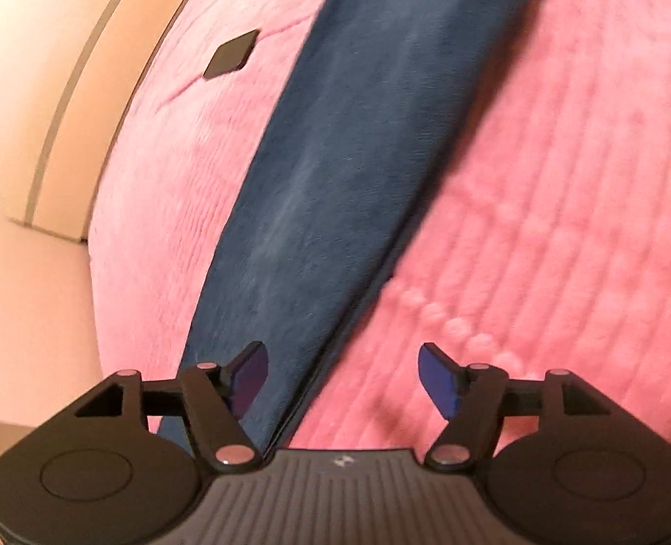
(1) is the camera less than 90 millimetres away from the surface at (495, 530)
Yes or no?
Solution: Yes
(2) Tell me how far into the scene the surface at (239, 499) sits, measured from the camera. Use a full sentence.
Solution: In this image, the depth of the surface at (239, 499) is roughly 52 millimetres.
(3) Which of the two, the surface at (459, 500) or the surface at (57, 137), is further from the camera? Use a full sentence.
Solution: Ranking the surface at (459, 500) and the surface at (57, 137) by depth, the farther comes out as the surface at (57, 137).
